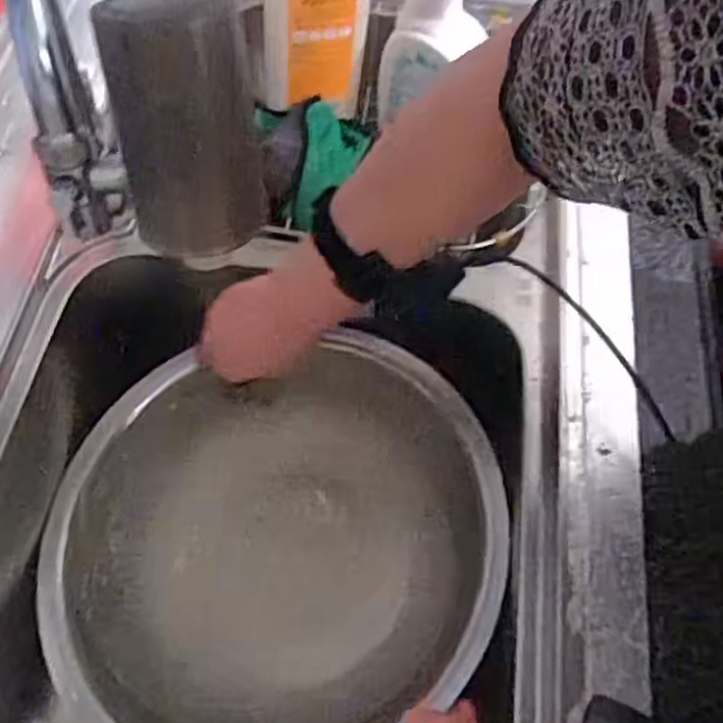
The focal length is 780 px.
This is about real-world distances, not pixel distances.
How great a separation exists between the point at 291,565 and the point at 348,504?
0.208 feet

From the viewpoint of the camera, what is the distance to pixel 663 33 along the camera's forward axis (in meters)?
0.283

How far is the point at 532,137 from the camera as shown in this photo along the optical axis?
35.6 centimetres

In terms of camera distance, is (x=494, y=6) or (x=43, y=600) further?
(x=494, y=6)

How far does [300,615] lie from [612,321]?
0.316 m

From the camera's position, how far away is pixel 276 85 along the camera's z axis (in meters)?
0.719

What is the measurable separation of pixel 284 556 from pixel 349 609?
0.209 ft

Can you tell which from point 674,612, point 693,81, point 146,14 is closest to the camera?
point 693,81

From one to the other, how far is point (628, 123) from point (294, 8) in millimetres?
392

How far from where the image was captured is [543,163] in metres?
0.363

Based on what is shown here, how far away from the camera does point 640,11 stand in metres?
0.293

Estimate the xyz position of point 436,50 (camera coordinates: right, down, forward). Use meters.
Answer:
(0.060, -0.255, 0.617)

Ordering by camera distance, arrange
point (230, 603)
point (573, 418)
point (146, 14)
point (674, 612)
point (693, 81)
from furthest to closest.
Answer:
point (230, 603)
point (573, 418)
point (674, 612)
point (146, 14)
point (693, 81)

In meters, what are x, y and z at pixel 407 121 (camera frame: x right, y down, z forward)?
(0.027, -0.141, 0.443)

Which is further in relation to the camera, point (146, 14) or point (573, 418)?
point (573, 418)

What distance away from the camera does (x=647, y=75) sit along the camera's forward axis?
0.960 ft

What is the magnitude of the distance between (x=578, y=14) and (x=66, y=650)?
505 mm

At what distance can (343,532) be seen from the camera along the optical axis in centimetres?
62.3

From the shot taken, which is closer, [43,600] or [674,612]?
[674,612]

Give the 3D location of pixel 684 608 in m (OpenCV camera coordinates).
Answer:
(0.191, 0.143, 0.485)

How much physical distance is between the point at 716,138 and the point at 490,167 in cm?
17.7

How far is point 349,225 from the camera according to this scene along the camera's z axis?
468 millimetres

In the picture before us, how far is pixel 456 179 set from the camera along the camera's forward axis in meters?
0.454
